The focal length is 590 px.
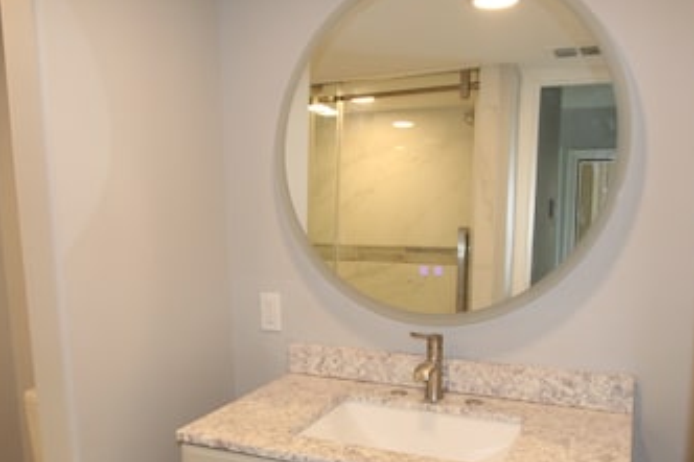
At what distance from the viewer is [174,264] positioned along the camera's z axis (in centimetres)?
171

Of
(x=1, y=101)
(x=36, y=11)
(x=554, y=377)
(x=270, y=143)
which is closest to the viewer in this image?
(x=36, y=11)

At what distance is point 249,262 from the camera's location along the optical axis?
6.34 feet

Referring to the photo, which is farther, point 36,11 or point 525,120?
point 525,120

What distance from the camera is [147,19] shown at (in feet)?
5.37

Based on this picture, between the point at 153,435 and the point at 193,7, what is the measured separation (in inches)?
50.0

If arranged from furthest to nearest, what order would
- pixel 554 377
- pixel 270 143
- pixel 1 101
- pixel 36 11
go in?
pixel 1 101, pixel 270 143, pixel 554 377, pixel 36 11

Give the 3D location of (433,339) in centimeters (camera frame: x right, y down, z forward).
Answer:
(24, 31, 162)

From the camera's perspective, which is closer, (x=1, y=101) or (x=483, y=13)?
(x=483, y=13)

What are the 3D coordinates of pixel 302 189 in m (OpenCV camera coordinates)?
(-0.14, -0.12, 1.85)

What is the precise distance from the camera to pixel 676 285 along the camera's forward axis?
4.86ft

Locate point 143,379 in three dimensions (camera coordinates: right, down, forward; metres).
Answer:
(-0.57, 0.41, 1.58)

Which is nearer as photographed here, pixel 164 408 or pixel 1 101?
pixel 164 408

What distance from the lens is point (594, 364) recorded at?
155 centimetres

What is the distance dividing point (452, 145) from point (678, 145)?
545 millimetres

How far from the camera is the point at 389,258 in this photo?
5.75 ft

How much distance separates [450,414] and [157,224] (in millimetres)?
965

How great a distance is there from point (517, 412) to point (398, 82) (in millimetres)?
970

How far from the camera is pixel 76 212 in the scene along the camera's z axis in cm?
139

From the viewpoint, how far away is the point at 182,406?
1.72 metres

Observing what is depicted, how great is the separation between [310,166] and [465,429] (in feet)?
2.95

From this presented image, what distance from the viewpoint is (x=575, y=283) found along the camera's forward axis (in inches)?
61.9

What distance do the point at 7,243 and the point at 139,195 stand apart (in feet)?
3.50
